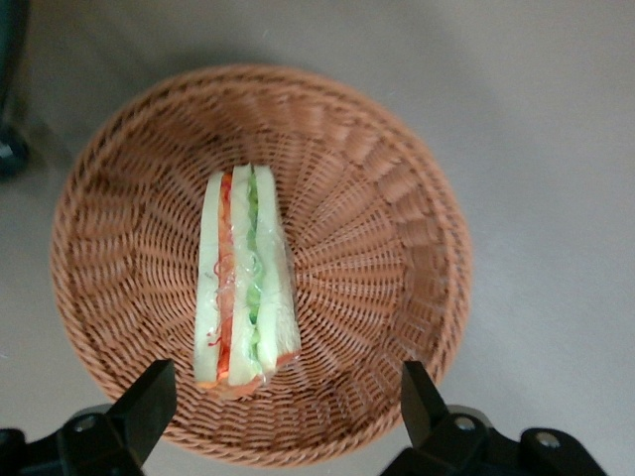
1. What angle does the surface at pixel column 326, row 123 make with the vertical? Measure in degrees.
36
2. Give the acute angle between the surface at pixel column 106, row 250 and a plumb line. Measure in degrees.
35
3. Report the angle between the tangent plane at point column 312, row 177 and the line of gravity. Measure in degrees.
86
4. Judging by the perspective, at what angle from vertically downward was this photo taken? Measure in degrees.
13
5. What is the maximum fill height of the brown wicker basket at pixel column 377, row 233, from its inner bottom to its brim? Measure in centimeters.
4.4
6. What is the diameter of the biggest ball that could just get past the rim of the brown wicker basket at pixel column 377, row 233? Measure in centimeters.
27.4
